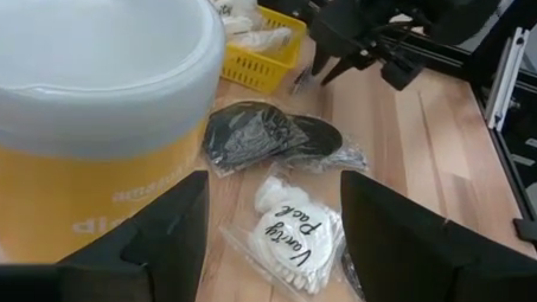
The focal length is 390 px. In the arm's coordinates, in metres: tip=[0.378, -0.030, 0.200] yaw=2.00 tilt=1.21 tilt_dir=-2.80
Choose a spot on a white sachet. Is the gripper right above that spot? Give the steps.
White sachet: at (294, 239)
Spot straight below the gripper: below the image
Error right in the image ≈ 0.074 m
Error up in the image ≈ 0.101 m
Image right, in the arm's axes = (cos(yaw), sin(yaw)) = (cos(2.00), sin(2.00)) = (-0.416, 0.909)
Image up, in the arm's axes = (-sin(yaw), cos(yaw)) = (-0.909, -0.416)
Move = error right * image right + error up * image up = 0.074 * (-0.416, 0.909) + 0.101 * (-0.909, -0.416) = (-0.123, 0.025) m
Goal = tip + move = (0.378, -0.030) + (-0.123, 0.025) = (0.255, -0.005) m
Distance to move = sqrt((-0.123)^2 + 0.025^2) = 0.126 m
Lined up (within 0.02 m)? 0.126 >= 0.02, so no
